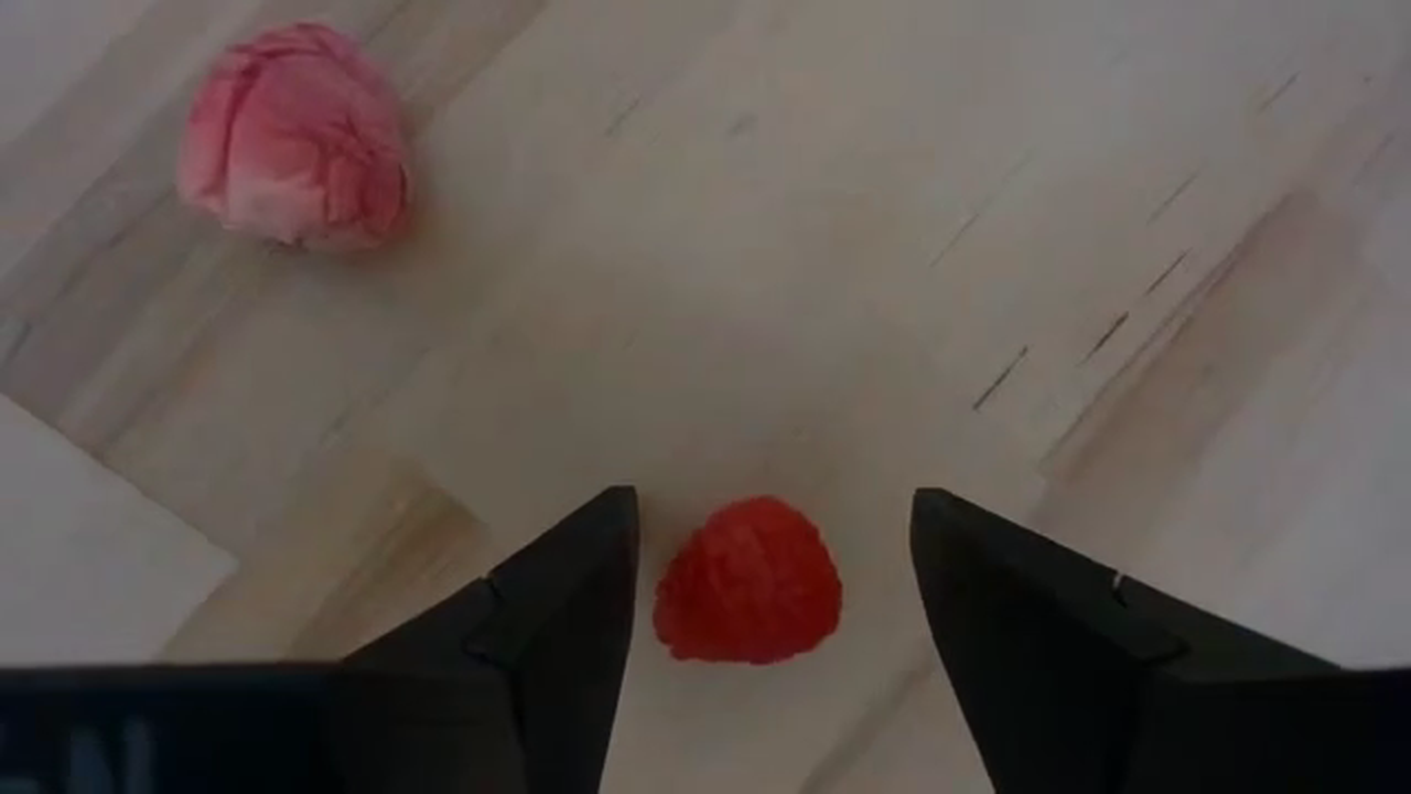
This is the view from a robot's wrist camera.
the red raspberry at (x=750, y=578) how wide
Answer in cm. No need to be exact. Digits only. 3
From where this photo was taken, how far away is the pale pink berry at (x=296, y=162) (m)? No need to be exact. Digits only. 0.08
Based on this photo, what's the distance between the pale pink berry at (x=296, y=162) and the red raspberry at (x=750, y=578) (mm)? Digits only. 79
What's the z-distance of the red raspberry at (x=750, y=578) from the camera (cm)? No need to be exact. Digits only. 10
